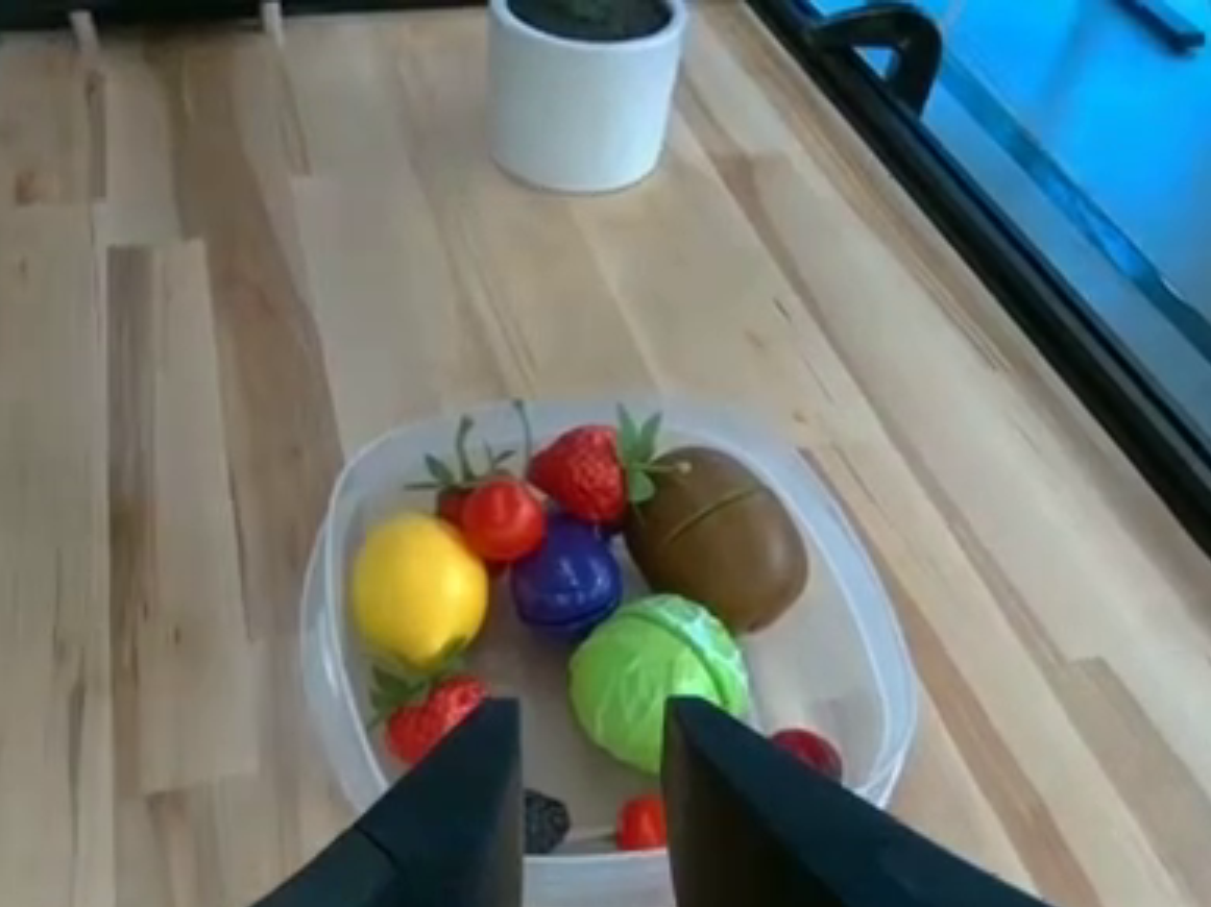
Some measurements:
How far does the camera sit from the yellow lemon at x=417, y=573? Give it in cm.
31.0 cm
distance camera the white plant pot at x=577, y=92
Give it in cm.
48.3 cm
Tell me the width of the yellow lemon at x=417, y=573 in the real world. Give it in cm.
4.2 cm
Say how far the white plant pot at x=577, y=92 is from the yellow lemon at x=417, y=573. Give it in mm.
293 mm
